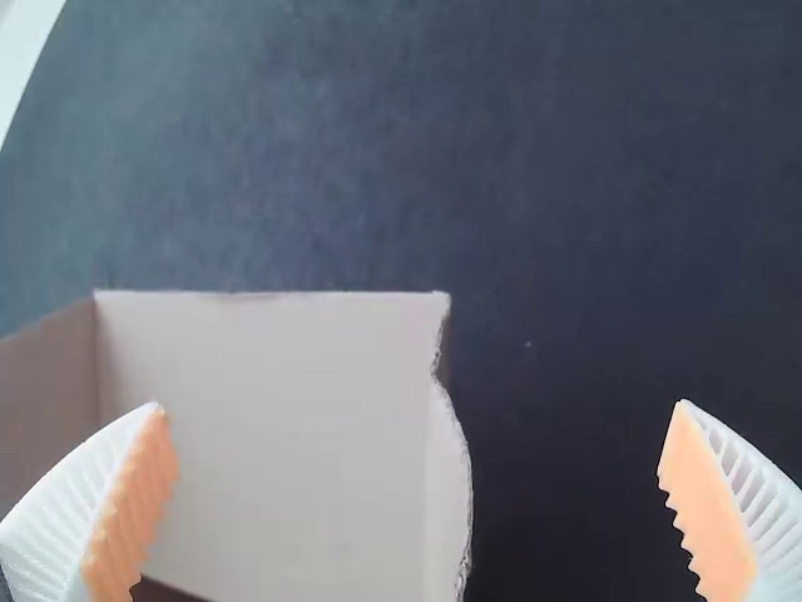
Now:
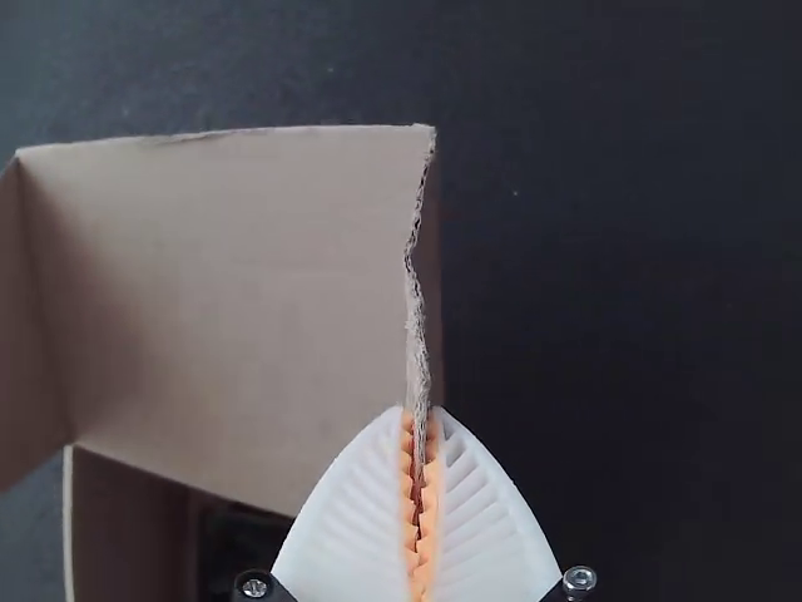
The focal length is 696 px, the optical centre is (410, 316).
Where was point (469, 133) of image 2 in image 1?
[490, 286]
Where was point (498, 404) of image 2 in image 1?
[513, 539]
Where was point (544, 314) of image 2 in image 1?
[557, 456]
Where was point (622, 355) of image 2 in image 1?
[629, 492]
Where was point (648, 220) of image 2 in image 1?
[656, 363]
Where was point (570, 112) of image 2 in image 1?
[585, 261]
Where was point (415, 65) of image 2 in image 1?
[440, 218]
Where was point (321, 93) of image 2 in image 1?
[353, 245]
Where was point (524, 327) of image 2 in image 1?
[539, 469]
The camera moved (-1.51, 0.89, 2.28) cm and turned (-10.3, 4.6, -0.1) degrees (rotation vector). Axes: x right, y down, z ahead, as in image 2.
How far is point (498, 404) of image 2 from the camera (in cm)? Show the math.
Match in image 1: (513, 539)
Lens distortion: too large to triangulate
Estimated depth ≈ 29.1 cm
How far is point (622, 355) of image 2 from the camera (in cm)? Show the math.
Match in image 1: (629, 492)
Lens distortion: too large to triangulate
Estimated depth ≈ 27.6 cm
